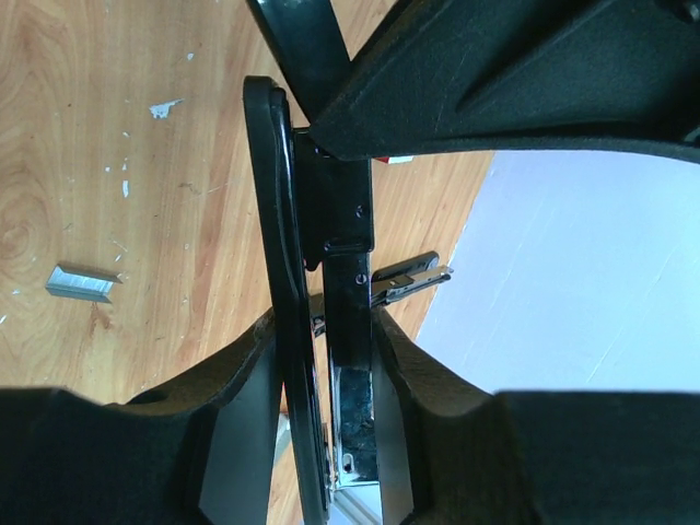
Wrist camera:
### Depth of the surface at <404, 114> from the viewer?
Approx. 10 cm.

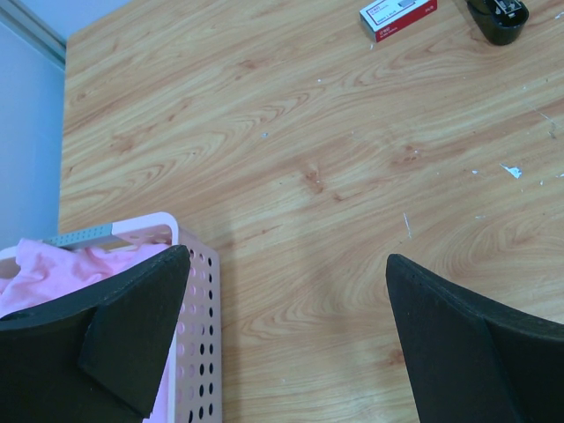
### Depth of the surface at <511, 248> from the viewer?
Approx. 26 cm.

